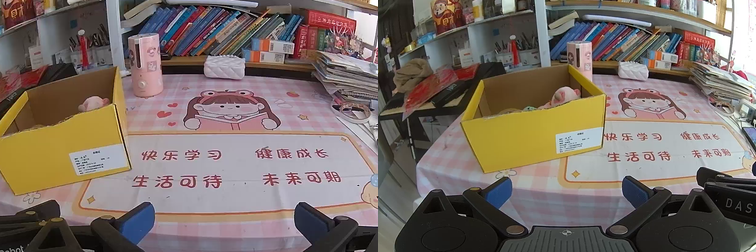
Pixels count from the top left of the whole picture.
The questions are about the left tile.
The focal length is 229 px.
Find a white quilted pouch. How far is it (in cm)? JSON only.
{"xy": [224, 67], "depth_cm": 64.9}
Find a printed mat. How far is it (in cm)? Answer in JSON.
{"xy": [241, 167], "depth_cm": 36.1}
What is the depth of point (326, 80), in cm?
55.9
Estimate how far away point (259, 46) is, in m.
0.704
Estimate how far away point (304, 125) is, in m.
0.478
